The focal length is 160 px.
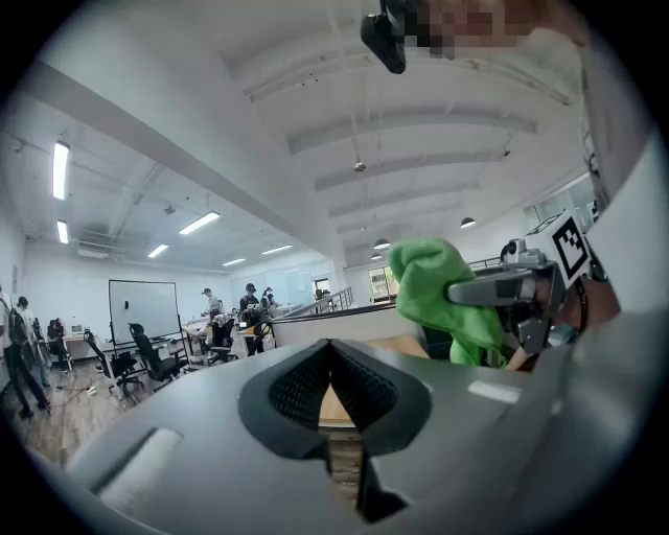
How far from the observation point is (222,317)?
2.460 meters

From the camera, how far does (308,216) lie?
3158mm

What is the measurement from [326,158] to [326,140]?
792 millimetres

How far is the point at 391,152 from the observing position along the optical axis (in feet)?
10.052

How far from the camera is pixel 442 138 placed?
2570mm

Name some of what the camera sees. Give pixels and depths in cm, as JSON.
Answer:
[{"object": "cloth", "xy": [439, 294], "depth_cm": 15.3}]

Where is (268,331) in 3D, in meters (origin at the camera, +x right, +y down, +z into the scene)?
(-0.645, 0.696, 1.499)

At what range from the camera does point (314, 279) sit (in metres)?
6.230

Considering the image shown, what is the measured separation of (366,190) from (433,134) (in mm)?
2345

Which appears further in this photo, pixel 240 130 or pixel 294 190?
pixel 294 190

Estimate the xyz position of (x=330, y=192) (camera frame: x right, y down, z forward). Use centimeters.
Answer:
(1.3, -207.9, 428.9)

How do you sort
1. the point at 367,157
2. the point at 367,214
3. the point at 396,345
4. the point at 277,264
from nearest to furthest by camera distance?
the point at 396,345 < the point at 367,157 < the point at 367,214 < the point at 277,264

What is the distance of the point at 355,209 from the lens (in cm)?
522.5

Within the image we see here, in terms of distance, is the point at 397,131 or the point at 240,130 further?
the point at 397,131

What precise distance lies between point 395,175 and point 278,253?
17.168 ft

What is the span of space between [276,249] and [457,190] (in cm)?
719.3

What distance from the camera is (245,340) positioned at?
2.253m

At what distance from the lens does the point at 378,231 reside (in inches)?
258.55
